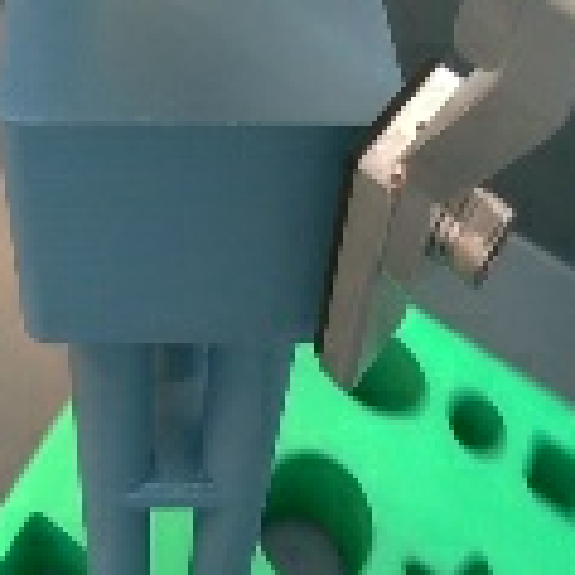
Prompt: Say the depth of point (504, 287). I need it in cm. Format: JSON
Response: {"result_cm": 48.5}

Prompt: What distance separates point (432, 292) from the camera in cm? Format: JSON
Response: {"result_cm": 47.3}

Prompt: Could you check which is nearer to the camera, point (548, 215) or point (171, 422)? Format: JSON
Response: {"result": "point (171, 422)"}

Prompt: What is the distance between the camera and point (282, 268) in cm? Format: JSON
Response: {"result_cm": 13.8}

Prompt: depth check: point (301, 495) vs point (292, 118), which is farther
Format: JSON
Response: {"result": "point (301, 495)"}

